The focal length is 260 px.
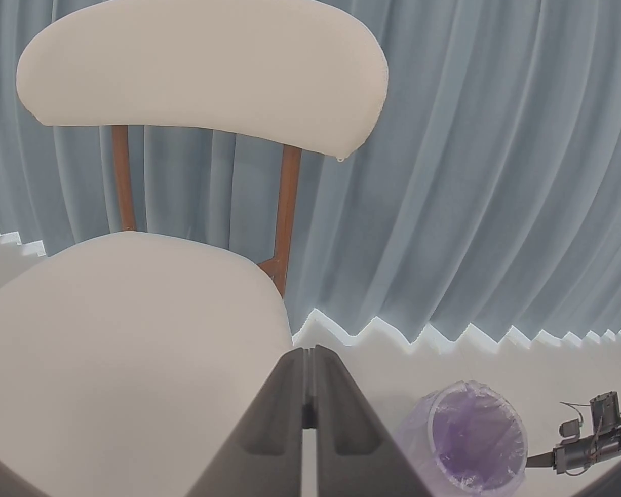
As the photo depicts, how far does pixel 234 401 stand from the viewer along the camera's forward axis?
0.217 m

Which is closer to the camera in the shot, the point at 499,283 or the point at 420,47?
the point at 420,47

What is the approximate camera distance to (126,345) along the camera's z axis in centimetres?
23.1

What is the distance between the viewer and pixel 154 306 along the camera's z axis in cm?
28.0

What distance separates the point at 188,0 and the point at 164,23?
0.044 m

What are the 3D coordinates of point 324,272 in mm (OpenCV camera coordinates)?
(44, 74, 794)

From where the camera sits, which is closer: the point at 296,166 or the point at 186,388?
the point at 186,388

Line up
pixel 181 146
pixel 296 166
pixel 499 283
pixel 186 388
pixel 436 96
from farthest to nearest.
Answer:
1. pixel 499 283
2. pixel 181 146
3. pixel 436 96
4. pixel 296 166
5. pixel 186 388

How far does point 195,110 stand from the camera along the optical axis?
0.307m

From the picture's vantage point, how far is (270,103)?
0.282 meters

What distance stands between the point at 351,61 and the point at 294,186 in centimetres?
20.5

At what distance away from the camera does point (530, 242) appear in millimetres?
690

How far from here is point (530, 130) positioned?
50.3 cm

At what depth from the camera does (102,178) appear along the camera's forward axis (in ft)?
1.901

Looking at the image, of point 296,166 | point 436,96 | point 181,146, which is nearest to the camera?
point 296,166

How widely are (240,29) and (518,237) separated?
78.3cm

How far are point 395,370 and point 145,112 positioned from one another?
89.1cm

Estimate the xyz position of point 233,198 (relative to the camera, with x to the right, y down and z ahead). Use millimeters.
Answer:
(-174, -111, 568)

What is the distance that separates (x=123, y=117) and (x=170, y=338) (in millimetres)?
317

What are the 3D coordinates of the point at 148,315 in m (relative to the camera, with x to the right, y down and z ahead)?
(-0.183, 0.080, 0.267)

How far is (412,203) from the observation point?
591 mm

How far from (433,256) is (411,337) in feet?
0.957

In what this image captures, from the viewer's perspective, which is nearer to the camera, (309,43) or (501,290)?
(309,43)
